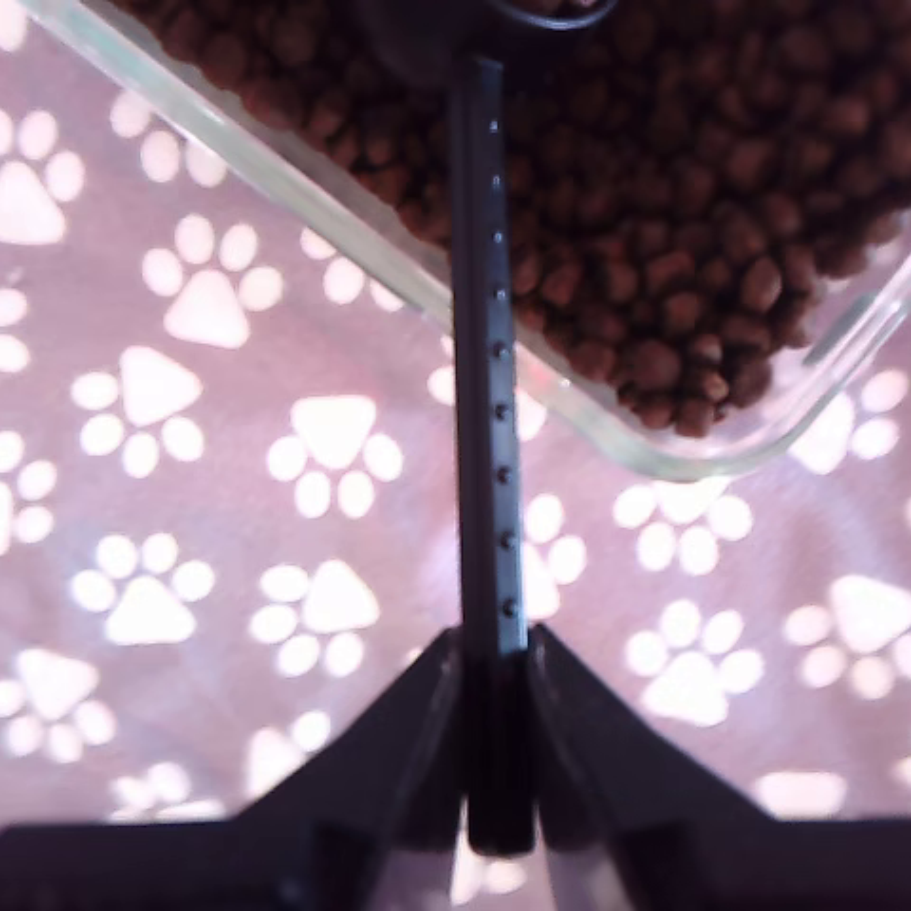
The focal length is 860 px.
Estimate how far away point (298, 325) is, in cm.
21.1
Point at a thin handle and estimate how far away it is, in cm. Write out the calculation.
Pixel: (492, 532)
Opposite edges: (473, 57), (502, 854)
Apparent span = √((502 - 473)² + (854 - 57)²) = 798 px
True span ≈ 11.6 cm
Distance = focal length × true span / apparent span = 860 × 11.6 / 798 = 12.5 cm
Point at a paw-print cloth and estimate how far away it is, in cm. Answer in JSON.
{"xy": [150, 541], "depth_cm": 21.9}
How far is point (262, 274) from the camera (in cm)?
21.0
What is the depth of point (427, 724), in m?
0.099
